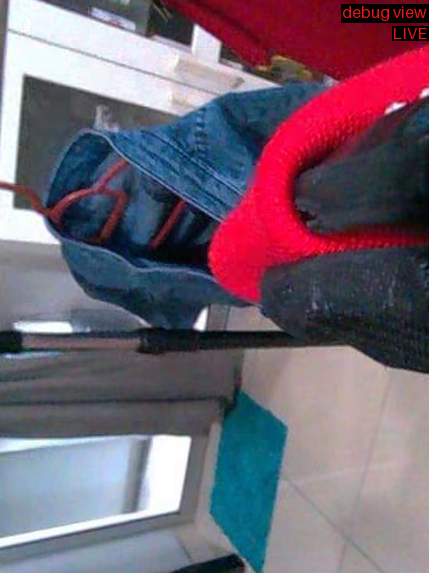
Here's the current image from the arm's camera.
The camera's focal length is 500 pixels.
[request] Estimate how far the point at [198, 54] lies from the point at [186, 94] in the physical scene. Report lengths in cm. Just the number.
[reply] 9.1
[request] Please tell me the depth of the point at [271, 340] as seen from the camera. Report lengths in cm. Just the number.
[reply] 62.1
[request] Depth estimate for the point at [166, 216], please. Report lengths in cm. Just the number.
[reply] 51.8
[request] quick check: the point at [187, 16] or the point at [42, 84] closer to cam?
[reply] point at [187, 16]
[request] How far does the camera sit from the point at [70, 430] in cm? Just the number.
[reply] 133.2
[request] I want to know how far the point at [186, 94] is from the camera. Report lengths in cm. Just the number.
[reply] 102.6
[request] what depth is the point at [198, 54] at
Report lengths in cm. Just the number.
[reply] 103.3
